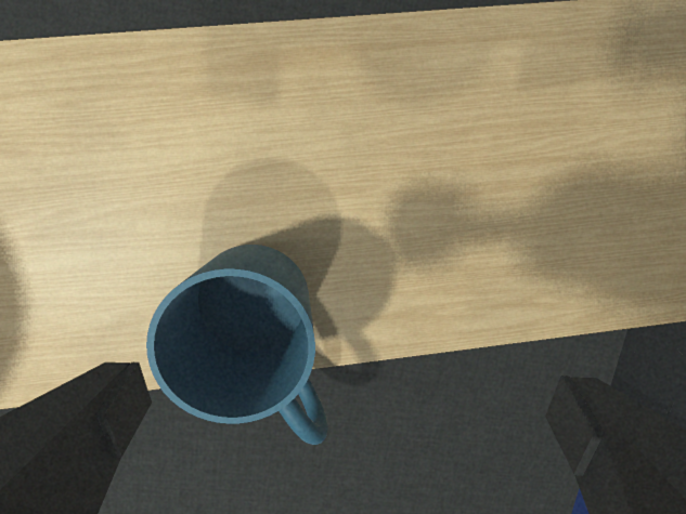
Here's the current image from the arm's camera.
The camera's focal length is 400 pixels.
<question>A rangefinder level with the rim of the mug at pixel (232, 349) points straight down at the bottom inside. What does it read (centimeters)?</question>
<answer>6.8</answer>
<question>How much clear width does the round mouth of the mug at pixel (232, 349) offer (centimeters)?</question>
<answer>6.6</answer>
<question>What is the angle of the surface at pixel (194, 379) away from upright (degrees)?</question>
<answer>1</answer>
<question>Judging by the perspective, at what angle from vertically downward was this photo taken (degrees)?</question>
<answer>13</answer>
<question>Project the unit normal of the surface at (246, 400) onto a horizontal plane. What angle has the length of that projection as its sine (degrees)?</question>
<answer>89</answer>
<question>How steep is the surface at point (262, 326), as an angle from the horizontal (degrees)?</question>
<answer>0</answer>
